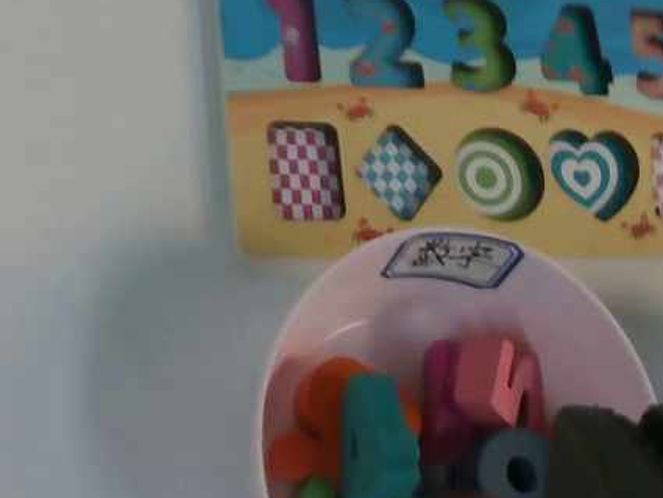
Operator: The surface at <379, 71> nearer to the lens than the pink bowl at <314, 334>? Return a boolean.
Robot: False
Operator: What's the distance to the surface at <325, 206> from the camera position? Answer in centimetres.
Robot: About 31.3 centimetres.
Operator: What's the z-distance of the surface at <607, 60> from the camera? Answer in centimetres.
Robot: About 37.4 centimetres.
Operator: What's the camera depth reading for the surface at <464, 242>? Answer in centimetres.
Robot: About 27.7 centimetres.
Operator: closer to camera: the surface at <523, 13> or the surface at <100, 372>?
Robot: The surface at <100, 372>.
